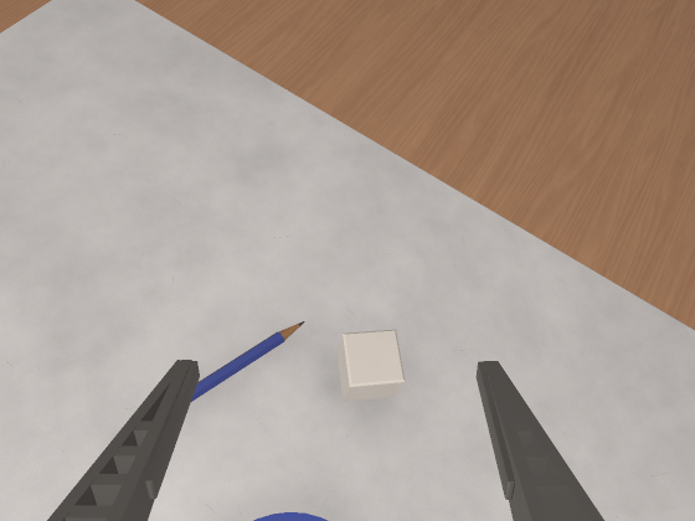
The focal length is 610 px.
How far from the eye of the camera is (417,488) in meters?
0.396

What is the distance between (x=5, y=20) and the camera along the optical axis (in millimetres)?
1413

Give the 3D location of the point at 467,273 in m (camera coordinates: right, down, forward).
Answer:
(0.095, 0.010, 0.480)

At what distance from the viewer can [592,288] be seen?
489 mm

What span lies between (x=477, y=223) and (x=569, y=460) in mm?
196

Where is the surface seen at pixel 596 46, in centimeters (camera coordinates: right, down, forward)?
(68.4, -58.9, 165.9)

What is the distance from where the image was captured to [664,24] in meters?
1.752

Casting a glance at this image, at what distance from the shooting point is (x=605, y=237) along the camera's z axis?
134.3 cm

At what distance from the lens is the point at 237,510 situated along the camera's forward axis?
37.6 cm

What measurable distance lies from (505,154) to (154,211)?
3.625 ft

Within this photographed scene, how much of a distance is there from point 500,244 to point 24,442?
366 millimetres

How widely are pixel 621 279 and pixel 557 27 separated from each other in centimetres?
78.5

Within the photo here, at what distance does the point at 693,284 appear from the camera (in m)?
1.313

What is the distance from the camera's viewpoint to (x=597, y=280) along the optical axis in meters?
0.493
